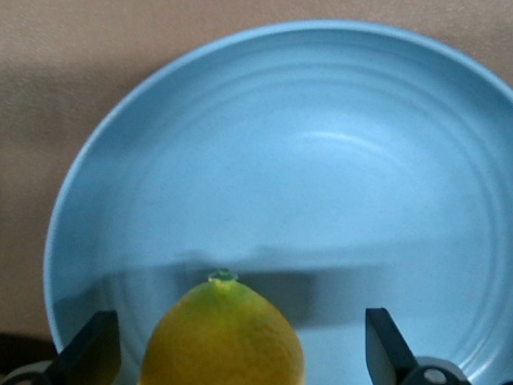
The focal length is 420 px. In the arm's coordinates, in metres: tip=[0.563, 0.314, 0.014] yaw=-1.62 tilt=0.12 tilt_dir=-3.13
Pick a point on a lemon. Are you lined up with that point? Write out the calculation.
Lemon: pixel (222, 356)
Going straight down, the gripper lands at: (243, 315)
Offset right in the image: about -0.004 m
Offset up in the image: about 0.010 m, ignoring height (the point only appears below the landing spot because of the viewpoint)
Image right, in the arm's axes = (cos(yaw), sin(yaw)) = (cos(-1.62), sin(-1.62)) = (-0.049, -0.999)
Image up, in the arm's axes = (-sin(yaw), cos(yaw)) = (0.999, -0.049)
Move = offset right * image right + offset up * image up = -0.004 * (-0.049, -0.999) + 0.010 * (0.999, -0.049) = (0.010, 0.004) m
New position = tip + move = (0.563, 0.314) + (0.010, 0.004) = (0.573, 0.318) m
Length of the move = sqrt(0.010^2 + 0.004^2) = 0.011 m
Lined up (within 0.02 m)? 0.011 < 0.02, so yes
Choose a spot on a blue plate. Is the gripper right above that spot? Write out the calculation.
Blue plate: pixel (355, 140)
Going straight down, the gripper lands at: (243, 315)
Offset right in the image: about 0.044 m
Offset up in the image: about 0.066 m
Image right, in the arm's axes = (cos(yaw), sin(yaw)) = (cos(-1.62), sin(-1.62)) = (-0.049, -0.999)
Image up, in the arm's axes = (-sin(yaw), cos(yaw)) = (0.999, -0.049)
Move = offset right * image right + offset up * image up = 0.044 * (-0.049, -0.999) + 0.066 * (0.999, -0.049) = (0.064, -0.047) m
New position = tip + move = (0.563, 0.314) + (0.064, -0.047) = (0.627, 0.267) m
Length of the move = sqrt(0.064^2 + (-0.047)^2) = 0.079 m
Lined up (within 0.02 m)? 0.079 >= 0.02, so no
